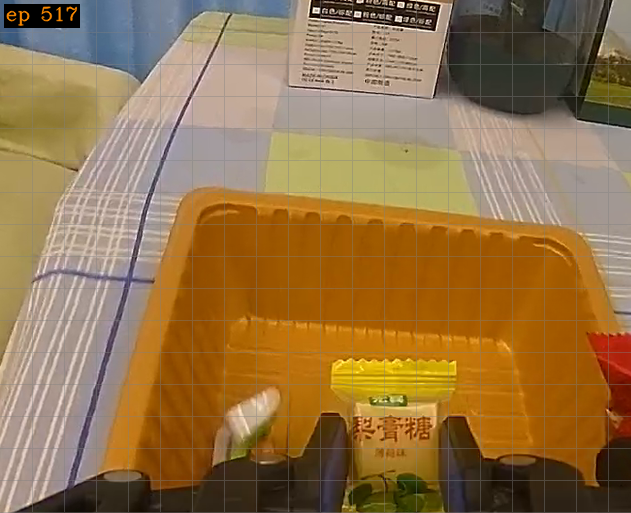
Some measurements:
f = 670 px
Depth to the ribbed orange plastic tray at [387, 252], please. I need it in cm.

About 34.5 centimeters from the camera.

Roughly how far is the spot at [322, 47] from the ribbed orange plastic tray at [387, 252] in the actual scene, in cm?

Straight line: 28.2 centimeters.

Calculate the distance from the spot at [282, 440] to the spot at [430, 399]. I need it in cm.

I get 16.2 centimeters.

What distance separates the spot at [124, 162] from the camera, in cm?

Looks like 46.6 centimeters.

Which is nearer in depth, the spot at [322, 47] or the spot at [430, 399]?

The spot at [430, 399] is in front.

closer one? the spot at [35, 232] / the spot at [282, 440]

The spot at [282, 440] sits closer.

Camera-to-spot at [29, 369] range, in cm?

It's 32.4 centimeters away.

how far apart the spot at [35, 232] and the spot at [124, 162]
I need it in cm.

Around 53.2 centimeters.

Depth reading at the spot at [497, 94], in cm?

Somewhere near 57.4 centimeters.

